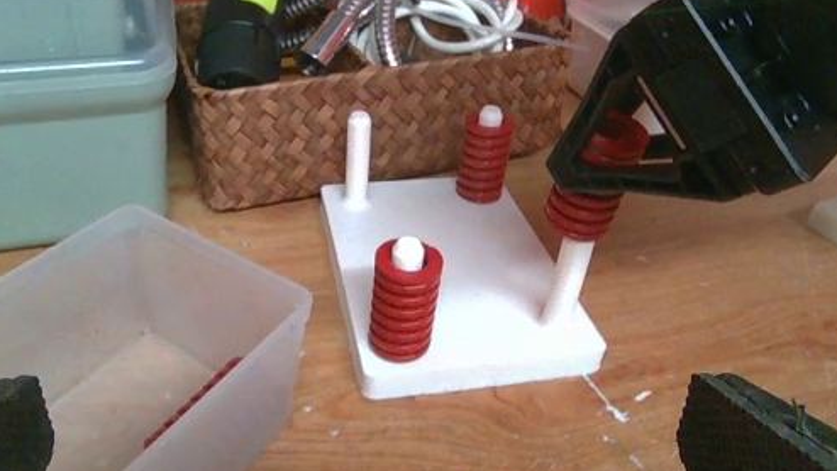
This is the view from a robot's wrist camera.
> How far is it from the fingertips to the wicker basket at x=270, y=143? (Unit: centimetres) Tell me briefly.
31.5 cm in a straight line.
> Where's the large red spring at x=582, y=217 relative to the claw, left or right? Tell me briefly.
Right, judging by the image.
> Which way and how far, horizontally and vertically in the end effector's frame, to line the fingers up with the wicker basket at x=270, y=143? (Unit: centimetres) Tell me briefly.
It's 5.8 cm left and 8.4 cm down.
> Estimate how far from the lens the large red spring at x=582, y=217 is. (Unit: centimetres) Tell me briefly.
27.9 cm.
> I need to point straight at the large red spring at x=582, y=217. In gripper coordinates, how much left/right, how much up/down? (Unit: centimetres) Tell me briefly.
Go 9.2 cm right and 6.5 cm down.
